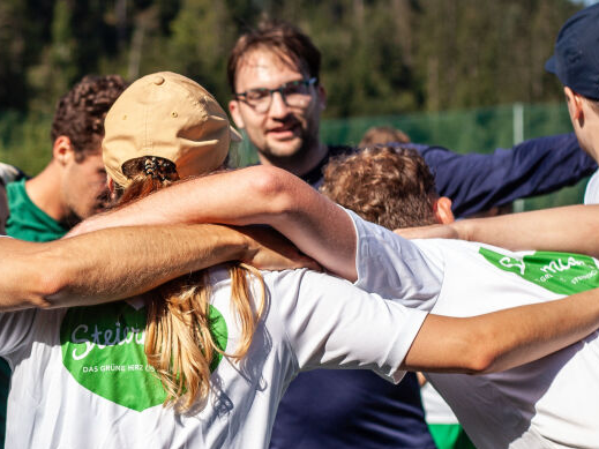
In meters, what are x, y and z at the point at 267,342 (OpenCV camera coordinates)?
(-0.06, 0.21, 2.12)

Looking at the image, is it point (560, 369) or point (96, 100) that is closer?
point (560, 369)

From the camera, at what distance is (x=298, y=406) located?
3.46m

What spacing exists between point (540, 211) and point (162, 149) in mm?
820

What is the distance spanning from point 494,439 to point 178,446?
824mm

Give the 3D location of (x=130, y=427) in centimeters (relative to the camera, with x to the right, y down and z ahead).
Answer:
(-29, 35, 204)

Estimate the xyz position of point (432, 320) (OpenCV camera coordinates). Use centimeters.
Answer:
(23, 17, 219)

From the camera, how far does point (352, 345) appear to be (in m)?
2.14

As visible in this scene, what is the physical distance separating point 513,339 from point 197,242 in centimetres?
60

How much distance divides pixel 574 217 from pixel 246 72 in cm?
180

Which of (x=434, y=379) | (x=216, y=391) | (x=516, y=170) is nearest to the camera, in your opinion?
(x=216, y=391)

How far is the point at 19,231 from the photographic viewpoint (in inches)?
168

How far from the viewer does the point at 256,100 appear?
4012 millimetres

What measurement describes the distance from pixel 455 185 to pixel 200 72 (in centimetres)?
6916

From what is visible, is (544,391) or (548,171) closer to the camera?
(544,391)

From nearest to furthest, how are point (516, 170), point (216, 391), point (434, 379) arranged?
point (216, 391) < point (434, 379) < point (516, 170)

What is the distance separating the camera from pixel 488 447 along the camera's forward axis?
262 cm

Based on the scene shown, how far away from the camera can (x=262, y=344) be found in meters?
2.11

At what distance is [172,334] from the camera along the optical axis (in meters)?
2.06

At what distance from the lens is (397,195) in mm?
2870

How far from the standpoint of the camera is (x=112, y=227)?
2.07 m

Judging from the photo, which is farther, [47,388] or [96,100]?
[96,100]

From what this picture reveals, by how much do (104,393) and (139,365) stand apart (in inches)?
3.0
